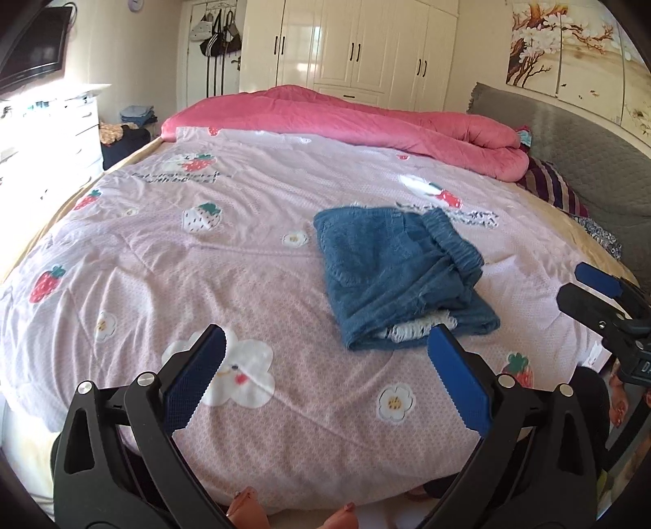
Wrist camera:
Give me the depth of the spot at (x=243, y=170). In inches, please. No need to be exact. Digits only.

19

Find the rolled pink quilt. Give the pixel, then the depth in inches. (Use "null" if it's out of view.)

(x=366, y=118), 29 inches

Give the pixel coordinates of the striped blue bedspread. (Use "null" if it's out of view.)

null

